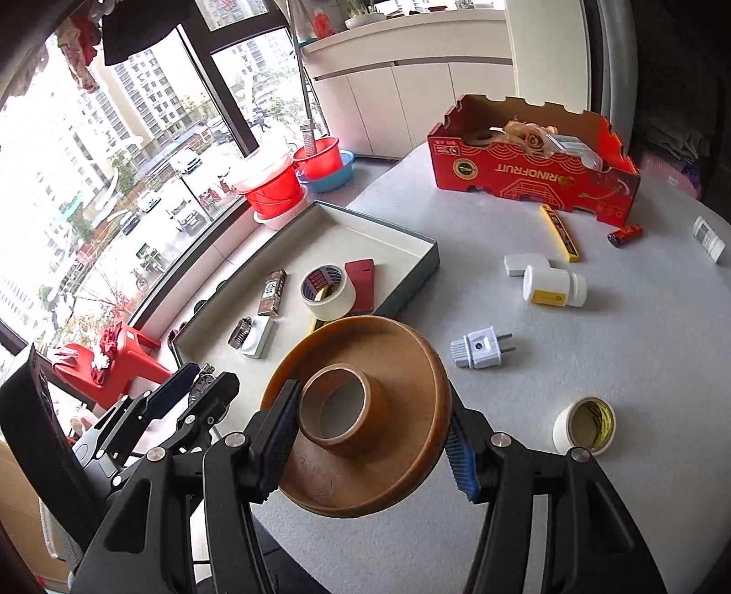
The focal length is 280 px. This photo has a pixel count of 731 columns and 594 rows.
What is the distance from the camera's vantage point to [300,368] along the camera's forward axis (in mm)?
128

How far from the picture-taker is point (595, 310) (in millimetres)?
218

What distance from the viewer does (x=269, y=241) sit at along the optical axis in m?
0.36

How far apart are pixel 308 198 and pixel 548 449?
1637 millimetres

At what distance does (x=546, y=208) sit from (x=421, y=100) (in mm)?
1083

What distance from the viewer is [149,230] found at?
1164 millimetres

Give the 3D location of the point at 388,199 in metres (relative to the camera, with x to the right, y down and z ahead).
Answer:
(0.029, -0.170, 0.399)

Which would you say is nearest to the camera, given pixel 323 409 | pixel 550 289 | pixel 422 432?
pixel 422 432

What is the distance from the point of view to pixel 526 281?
241 millimetres

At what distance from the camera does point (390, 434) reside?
93 millimetres

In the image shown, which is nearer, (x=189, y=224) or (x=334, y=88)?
(x=334, y=88)

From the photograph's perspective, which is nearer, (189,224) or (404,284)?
(404,284)

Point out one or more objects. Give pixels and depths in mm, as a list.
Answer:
- white bottle (553, 286): 215 mm
- tape roll (585, 425): 168 mm
- brown tape spool (366, 425): 90 mm
- plug (480, 350): 222 mm
- red carton (535, 176): 282 mm

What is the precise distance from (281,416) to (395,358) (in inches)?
1.93

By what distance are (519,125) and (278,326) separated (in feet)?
1.55

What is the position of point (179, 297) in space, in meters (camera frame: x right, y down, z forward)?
(-1.048, -0.086, 1.308)

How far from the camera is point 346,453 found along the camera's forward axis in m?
0.09

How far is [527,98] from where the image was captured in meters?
0.62
